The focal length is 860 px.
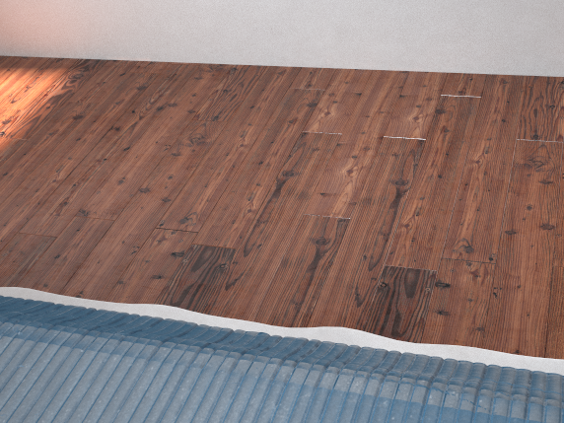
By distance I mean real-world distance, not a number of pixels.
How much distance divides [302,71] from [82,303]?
1.26 metres

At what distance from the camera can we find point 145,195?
258cm

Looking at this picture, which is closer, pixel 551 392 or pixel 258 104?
pixel 551 392

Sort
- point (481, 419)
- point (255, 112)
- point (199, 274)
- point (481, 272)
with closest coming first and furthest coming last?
point (481, 419) → point (481, 272) → point (199, 274) → point (255, 112)

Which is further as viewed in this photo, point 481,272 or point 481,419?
point 481,272

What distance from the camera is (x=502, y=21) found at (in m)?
2.75

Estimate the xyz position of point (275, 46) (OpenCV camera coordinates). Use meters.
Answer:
(-0.02, -0.60, 3.09)

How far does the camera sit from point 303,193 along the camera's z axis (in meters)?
2.48

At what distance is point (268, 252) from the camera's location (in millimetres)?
2294

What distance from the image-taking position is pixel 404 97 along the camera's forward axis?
284 centimetres

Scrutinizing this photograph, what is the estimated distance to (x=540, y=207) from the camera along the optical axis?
7.51 feet

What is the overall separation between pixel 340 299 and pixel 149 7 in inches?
61.4

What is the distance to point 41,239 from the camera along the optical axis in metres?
2.48

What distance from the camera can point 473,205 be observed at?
2334 mm

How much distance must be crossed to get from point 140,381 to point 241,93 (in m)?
1.60

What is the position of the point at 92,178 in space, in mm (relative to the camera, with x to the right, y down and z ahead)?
(-588, -104, 2695)

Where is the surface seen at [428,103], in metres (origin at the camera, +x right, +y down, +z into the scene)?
(0.48, -0.35, 2.79)

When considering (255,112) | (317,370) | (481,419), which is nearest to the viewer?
(481,419)

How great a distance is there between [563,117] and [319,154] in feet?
2.49

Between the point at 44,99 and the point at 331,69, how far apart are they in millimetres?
1065

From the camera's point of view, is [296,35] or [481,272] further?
[296,35]

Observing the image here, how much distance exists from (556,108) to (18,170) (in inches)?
67.9

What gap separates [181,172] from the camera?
2658 mm
